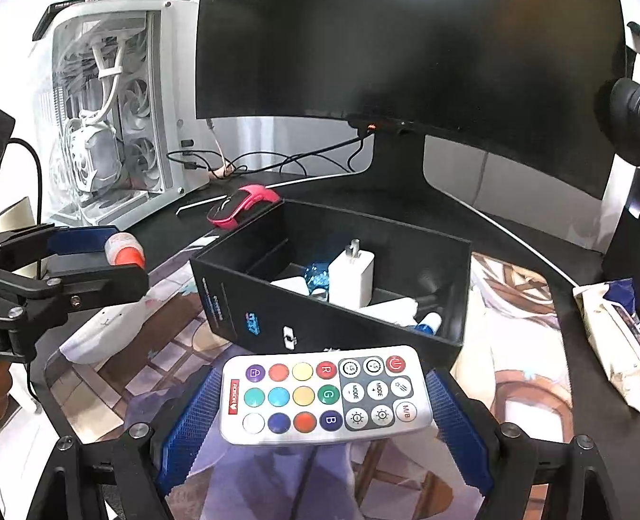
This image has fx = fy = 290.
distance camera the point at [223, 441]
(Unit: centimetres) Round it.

14 centimetres

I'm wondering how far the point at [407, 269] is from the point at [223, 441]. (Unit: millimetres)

194 millimetres

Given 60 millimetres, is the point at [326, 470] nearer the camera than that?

no

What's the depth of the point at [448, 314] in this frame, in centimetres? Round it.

19 centimetres

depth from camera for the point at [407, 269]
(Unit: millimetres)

242 millimetres

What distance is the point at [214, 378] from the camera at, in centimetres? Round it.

10 centimetres

